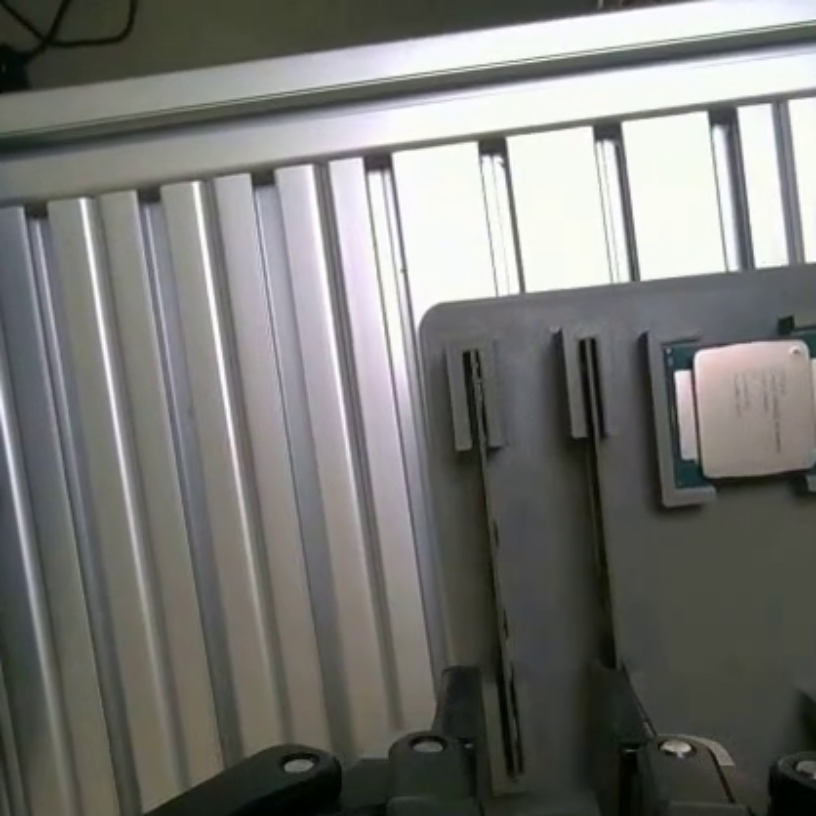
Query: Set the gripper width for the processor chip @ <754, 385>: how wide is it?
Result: I'd say 3.8 centimeters.
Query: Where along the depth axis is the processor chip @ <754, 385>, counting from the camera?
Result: About 24.4 centimeters.
